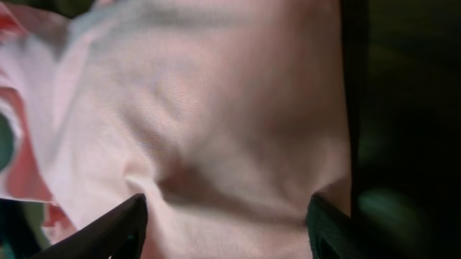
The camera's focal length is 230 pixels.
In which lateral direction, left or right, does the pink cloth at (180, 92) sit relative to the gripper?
Left

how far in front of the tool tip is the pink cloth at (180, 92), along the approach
0.032 m

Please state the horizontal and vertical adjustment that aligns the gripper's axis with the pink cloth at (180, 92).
Left: 0.022 m, up: 0.042 m

